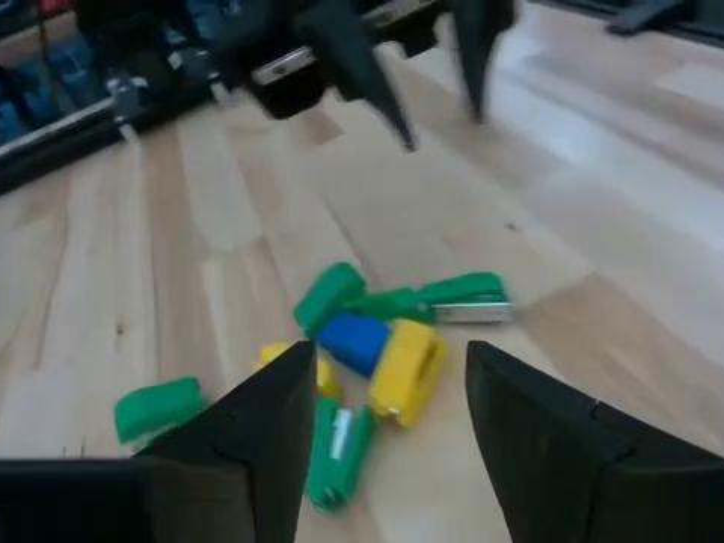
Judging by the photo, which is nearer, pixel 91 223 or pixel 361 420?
pixel 361 420

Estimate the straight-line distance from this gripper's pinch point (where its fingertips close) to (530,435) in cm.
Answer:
3.8

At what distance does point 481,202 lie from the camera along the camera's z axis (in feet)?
0.911

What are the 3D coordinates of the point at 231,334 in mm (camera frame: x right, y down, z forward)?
(-70, 33, 259)

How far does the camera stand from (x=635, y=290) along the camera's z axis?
0.208 m

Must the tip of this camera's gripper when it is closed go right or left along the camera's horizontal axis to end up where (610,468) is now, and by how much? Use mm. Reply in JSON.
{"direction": "right", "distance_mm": 22}

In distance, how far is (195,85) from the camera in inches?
20.04

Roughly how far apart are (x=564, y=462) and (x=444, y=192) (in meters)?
0.240

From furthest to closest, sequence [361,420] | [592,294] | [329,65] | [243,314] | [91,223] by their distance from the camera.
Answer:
[91,223], [243,314], [329,65], [592,294], [361,420]

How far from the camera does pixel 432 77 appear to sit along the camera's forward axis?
1.354 feet

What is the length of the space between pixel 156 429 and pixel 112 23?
1.382 ft

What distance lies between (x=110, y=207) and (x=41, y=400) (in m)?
0.201

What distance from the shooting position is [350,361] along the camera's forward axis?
0.210m

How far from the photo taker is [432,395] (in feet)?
0.655

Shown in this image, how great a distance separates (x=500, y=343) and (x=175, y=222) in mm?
259

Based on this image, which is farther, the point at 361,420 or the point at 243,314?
the point at 243,314

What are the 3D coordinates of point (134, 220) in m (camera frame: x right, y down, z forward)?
(-0.181, -0.040, 0.383)

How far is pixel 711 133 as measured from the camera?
0.868 ft

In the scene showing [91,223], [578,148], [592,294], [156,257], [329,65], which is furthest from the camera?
[91,223]

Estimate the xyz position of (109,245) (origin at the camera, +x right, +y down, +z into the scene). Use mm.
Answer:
(-193, -20, 366)

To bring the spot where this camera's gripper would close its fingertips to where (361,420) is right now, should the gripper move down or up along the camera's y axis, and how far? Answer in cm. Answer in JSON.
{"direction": "down", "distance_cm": 3.7}

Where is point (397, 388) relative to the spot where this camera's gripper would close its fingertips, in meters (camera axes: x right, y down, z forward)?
(0.006, 0.025, 0.078)

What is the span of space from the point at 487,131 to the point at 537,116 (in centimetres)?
3.3

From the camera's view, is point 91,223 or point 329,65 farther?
point 91,223

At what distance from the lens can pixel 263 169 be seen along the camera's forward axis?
38.1cm

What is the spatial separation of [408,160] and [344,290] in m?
0.139

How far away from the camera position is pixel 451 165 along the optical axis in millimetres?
314
